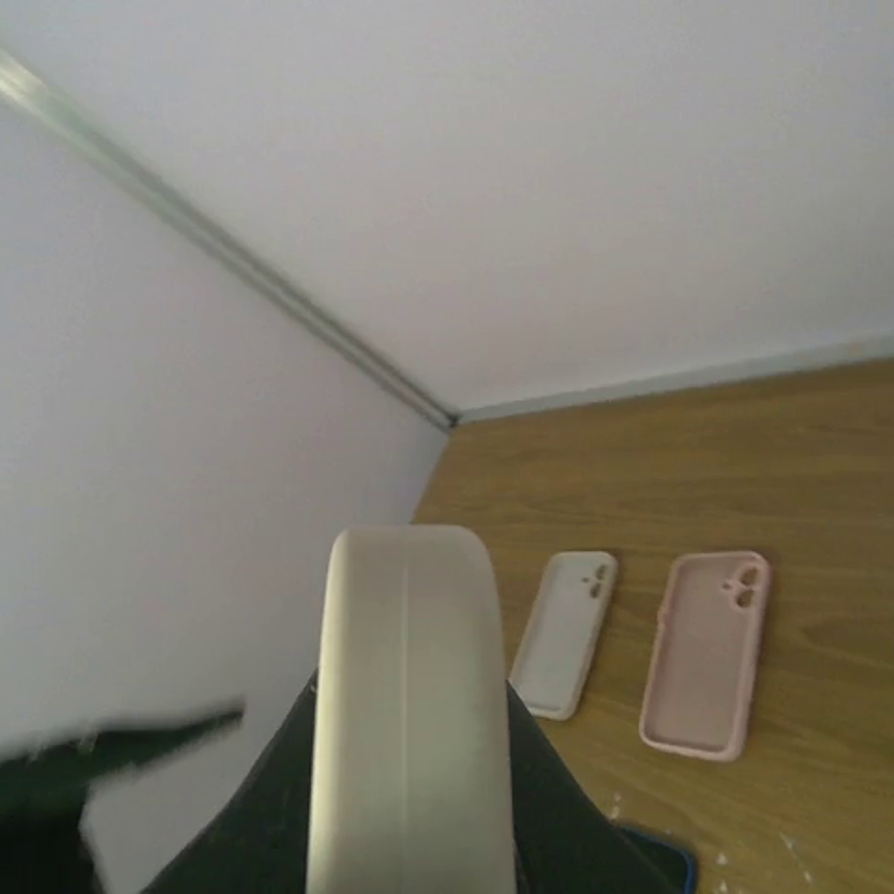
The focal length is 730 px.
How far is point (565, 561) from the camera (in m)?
0.69
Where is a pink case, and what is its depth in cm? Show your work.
Location: (708, 652)
Endpoints: (688, 754), (722, 552)
Apparent size = sqrt((722 - 688)**2 + (754 - 552)**2) = 205 px
Actual size ~ 15.3 cm
Depth = focal length * actual size / apparent size = 730 * 15.3 / 205 = 54.5 cm
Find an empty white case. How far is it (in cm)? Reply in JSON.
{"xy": [563, 636], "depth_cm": 64.0}
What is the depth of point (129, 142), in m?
0.79
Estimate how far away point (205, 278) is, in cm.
88.5
